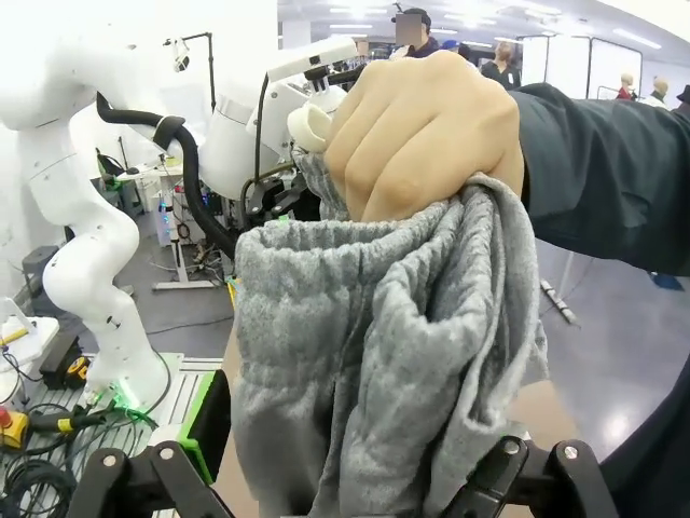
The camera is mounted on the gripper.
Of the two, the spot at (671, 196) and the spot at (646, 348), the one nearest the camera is the spot at (671, 196).
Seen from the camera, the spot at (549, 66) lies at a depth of 13.8 ft.
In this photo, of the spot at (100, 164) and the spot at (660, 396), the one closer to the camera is the spot at (660, 396).
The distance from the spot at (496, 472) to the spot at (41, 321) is 3.9 ft.
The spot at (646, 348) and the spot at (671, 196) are 7.3 ft apart.
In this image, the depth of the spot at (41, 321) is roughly 2.8 ft.
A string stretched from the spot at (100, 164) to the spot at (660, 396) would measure 14.3 ft.
